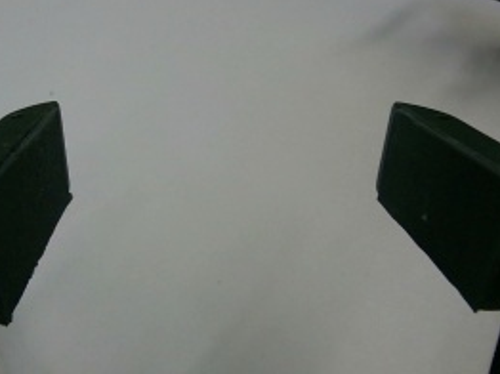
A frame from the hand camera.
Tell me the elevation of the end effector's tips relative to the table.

The fingertips are 10.5 cm off the table.

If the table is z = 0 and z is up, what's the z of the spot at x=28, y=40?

Relative to the table, the height of the spot at x=28, y=40 is 0.0 cm.

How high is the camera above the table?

The camera is 17.5 cm above the table.

